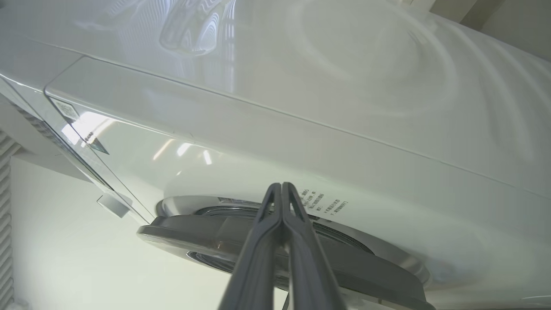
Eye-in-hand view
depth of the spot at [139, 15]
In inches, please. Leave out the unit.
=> 8
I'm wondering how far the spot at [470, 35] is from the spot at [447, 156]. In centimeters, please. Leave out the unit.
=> 24
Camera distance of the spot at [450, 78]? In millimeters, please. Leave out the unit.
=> 212
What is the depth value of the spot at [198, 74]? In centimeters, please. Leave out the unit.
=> 17
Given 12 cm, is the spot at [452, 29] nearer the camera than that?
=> No.
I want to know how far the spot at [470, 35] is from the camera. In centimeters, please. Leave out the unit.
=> 27
